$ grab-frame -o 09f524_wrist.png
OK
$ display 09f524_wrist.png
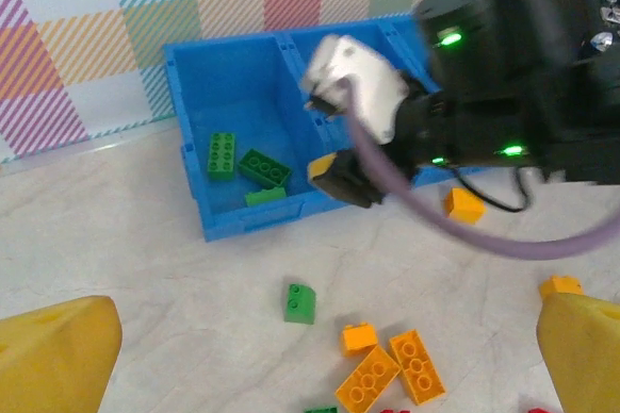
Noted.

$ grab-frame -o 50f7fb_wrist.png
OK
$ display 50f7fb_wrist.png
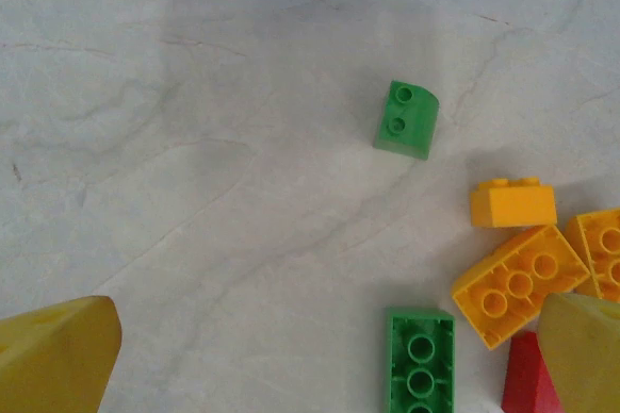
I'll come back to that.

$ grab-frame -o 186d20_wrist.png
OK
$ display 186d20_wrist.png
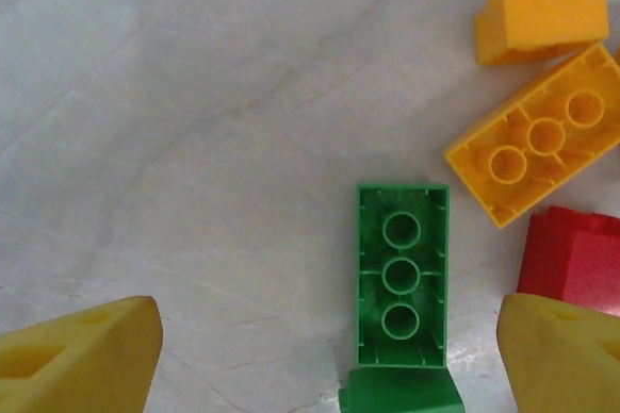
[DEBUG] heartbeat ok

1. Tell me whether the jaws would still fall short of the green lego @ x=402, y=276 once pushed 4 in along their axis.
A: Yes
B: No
B
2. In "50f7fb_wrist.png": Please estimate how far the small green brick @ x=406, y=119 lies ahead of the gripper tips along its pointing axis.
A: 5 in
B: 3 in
A
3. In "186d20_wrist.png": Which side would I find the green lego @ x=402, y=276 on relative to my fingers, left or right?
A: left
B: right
B
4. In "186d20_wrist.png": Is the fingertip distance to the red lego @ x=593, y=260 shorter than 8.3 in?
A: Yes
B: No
A
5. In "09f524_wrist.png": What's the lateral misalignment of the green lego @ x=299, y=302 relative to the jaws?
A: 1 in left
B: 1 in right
A
